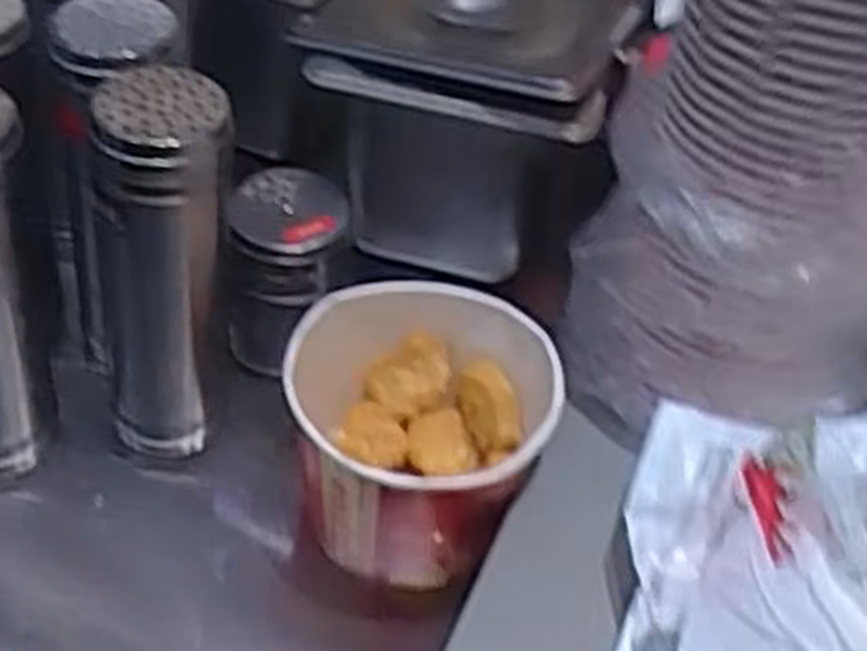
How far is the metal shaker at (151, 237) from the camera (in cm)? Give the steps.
Endpoints: (160, 64), (160, 456)
Real size ≈ 19.0 cm
Size in pixels = 456 − 64 = 392 px
Focal length ≈ 1200 px
Depth = focal length × real size / size in pixels = 1200 × 19.0 / 392 = 58.2 cm
